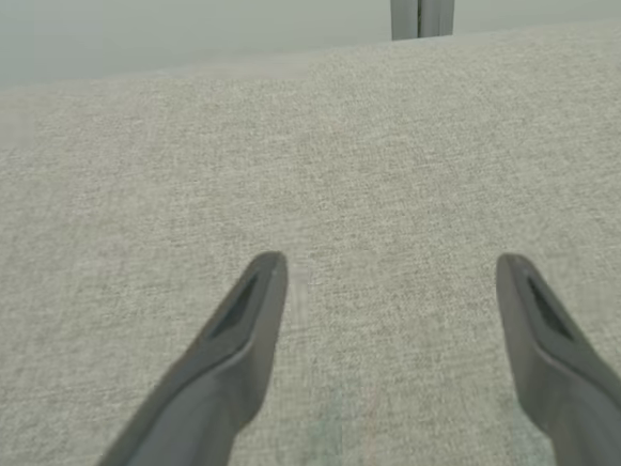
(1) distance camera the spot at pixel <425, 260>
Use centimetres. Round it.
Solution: About 17 centimetres from the camera.
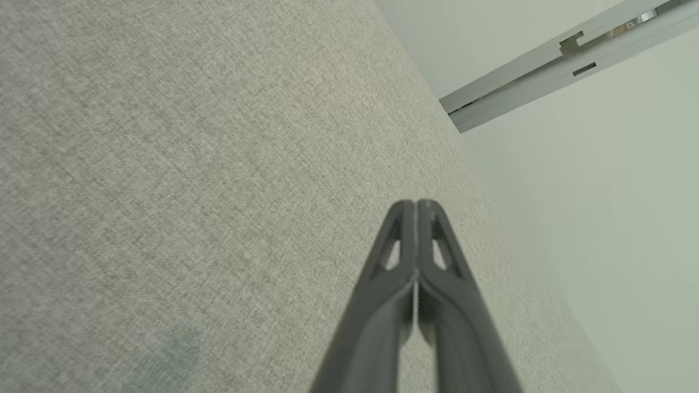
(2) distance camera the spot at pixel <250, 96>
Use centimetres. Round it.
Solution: About 21 centimetres from the camera.
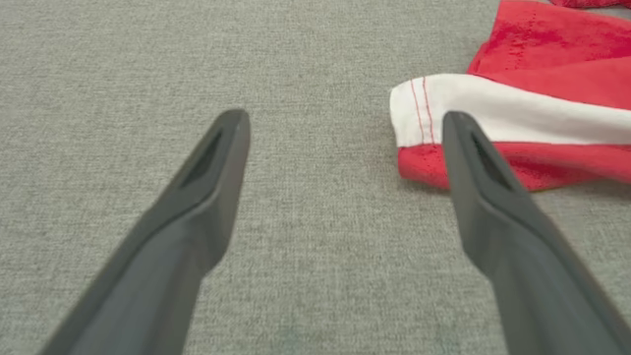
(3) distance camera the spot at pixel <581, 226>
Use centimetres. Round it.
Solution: About 18 centimetres from the camera.
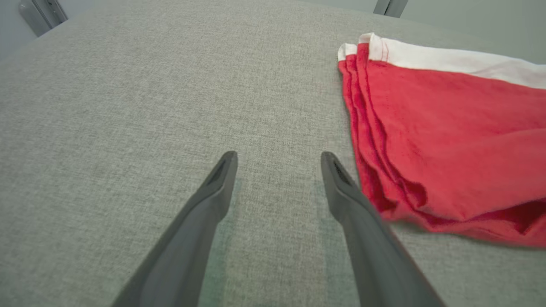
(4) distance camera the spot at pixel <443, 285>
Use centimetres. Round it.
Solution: About 10 centimetres from the camera.
